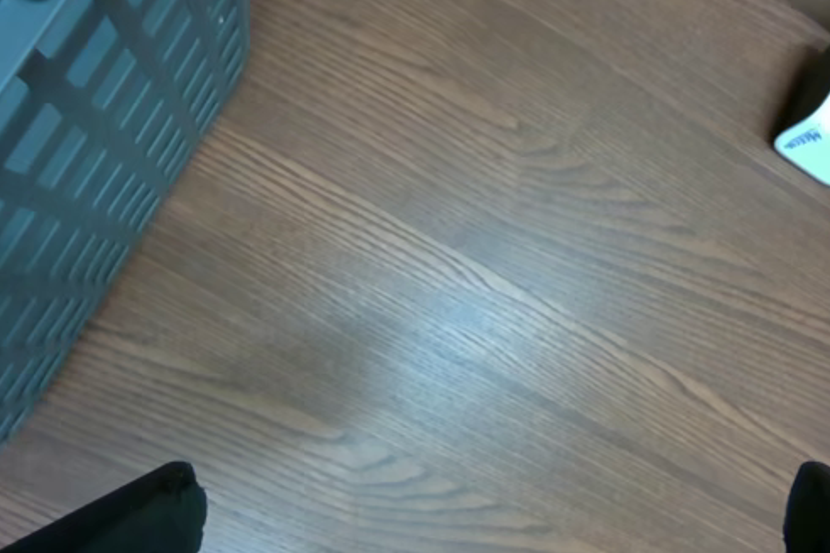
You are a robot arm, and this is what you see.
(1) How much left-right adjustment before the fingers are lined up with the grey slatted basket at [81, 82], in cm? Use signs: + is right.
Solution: -13.7
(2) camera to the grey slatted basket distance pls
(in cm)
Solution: 19.2
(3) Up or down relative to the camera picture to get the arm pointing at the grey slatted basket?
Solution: up
